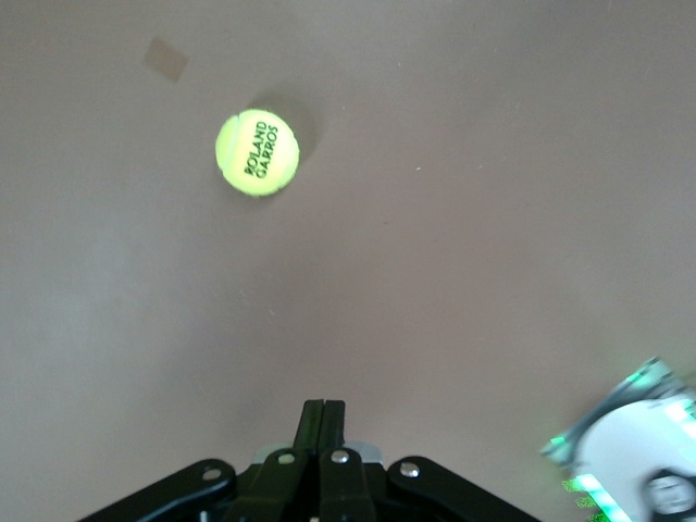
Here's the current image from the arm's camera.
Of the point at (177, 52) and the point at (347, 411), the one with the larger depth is the point at (347, 411).
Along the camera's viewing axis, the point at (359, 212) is 42 cm out.
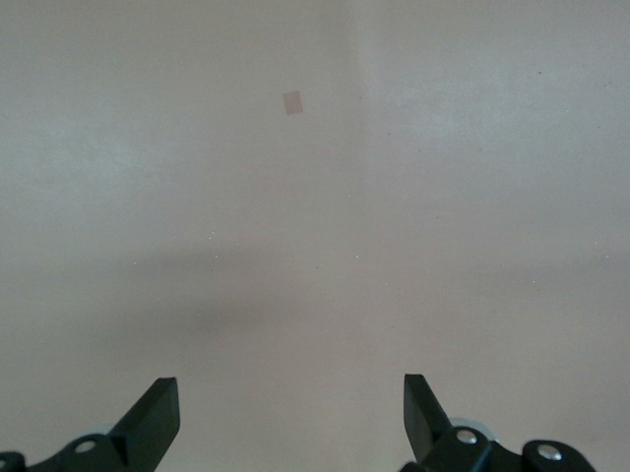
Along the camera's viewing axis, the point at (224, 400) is 62 cm out.
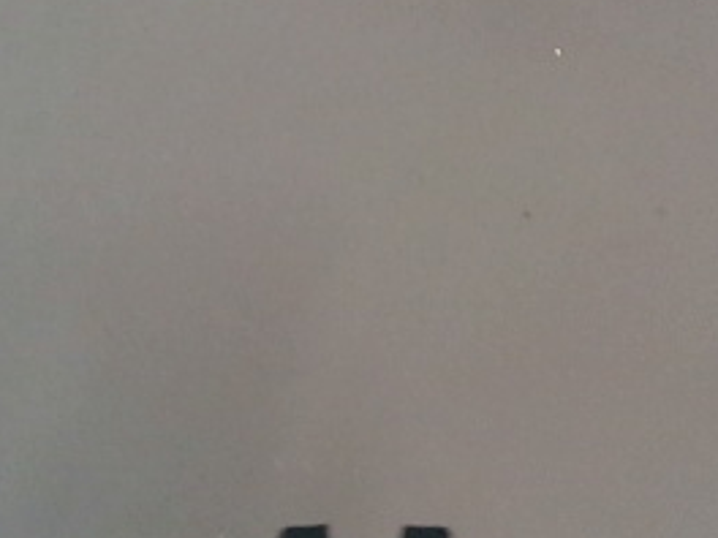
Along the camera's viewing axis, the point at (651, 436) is 44 cm out.
